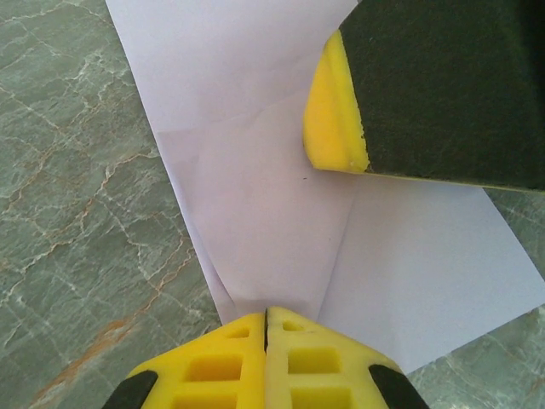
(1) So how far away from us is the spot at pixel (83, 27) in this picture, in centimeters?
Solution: 12.9
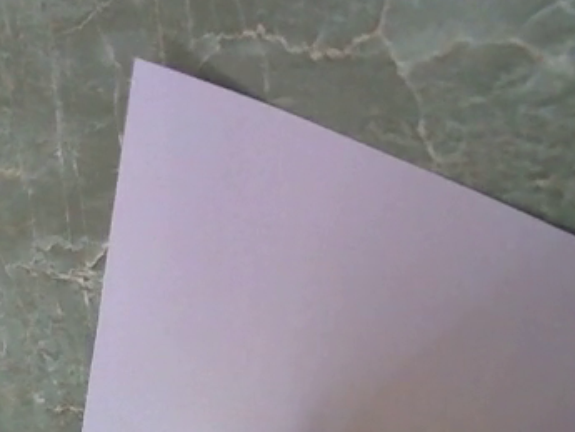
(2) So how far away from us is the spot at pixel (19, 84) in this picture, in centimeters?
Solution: 13.7
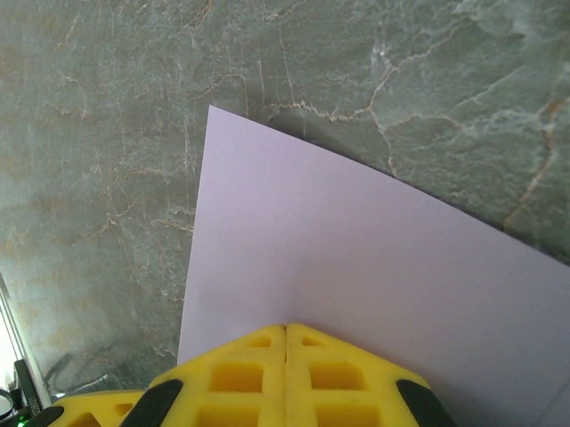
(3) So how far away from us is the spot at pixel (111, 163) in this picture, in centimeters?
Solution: 17.9
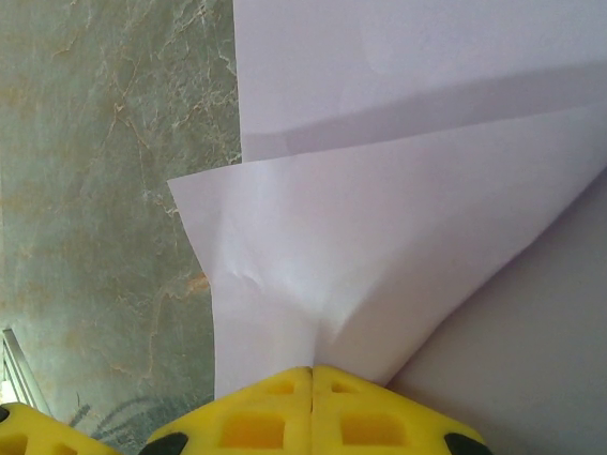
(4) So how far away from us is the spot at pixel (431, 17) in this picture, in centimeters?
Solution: 7.3
